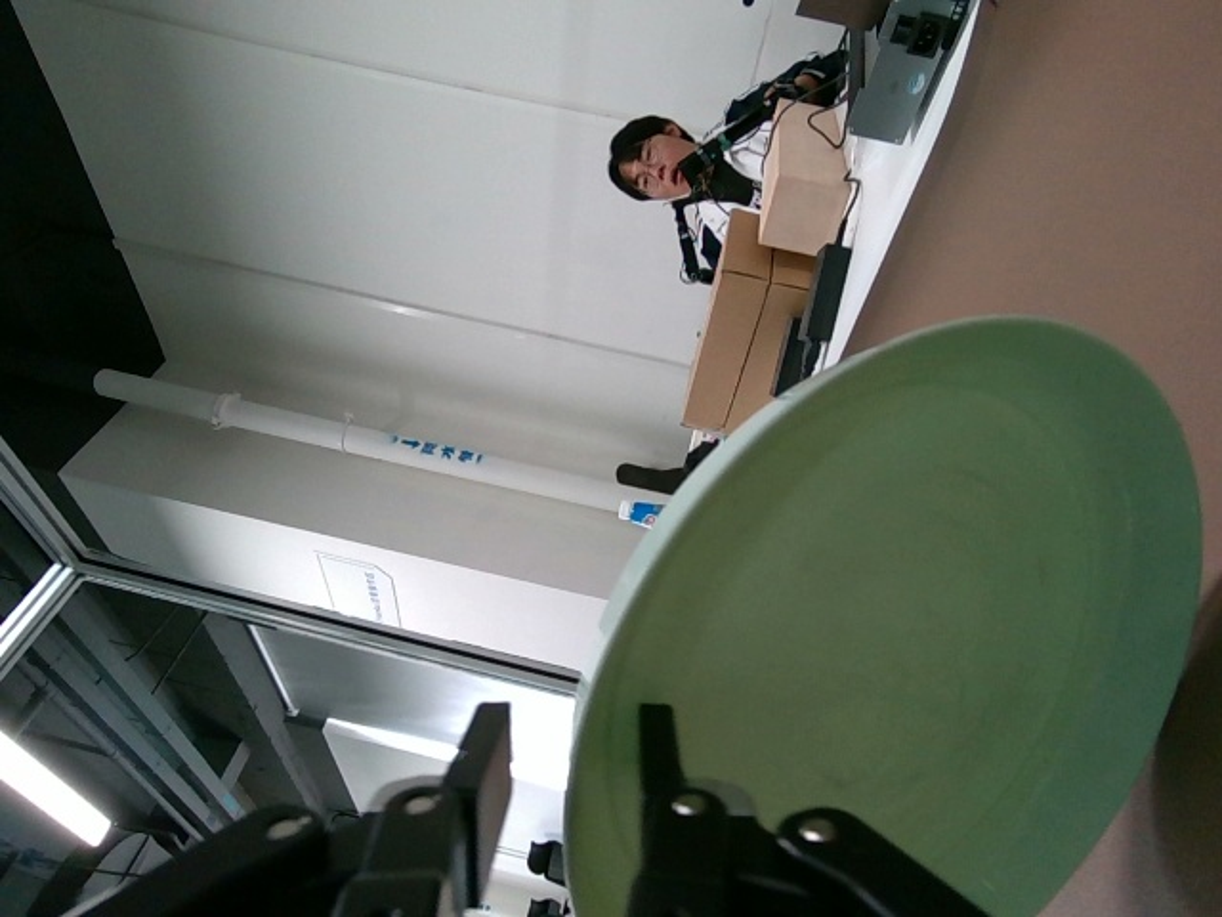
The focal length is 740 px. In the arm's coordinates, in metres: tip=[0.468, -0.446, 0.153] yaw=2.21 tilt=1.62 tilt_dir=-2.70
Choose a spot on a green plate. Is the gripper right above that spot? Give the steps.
Green plate: pixel (905, 612)
Where the gripper would land: (705, 778)
Error right in the image ≈ 0.046 m
Error up in the image ≈ 0.012 m
Image right, in the arm's axes = (cos(yaw), sin(yaw)) = (cos(2.21), sin(2.21)) = (-0.597, 0.803)
Image up, in the arm's axes = (-sin(yaw), cos(yaw)) = (-0.803, -0.597)
Move = error right * image right + error up * image up = 0.046 * (-0.597, 0.803) + 0.012 * (-0.803, -0.597) = (-0.037, 0.030) m
Goal = tip + move = (0.468, -0.446) + (-0.037, 0.030) = (0.431, -0.416) m
Distance to move = sqrt((-0.037)^2 + 0.030^2) = 0.048 m
Lined up (within 0.02 m)? 0.048 >= 0.02, so no
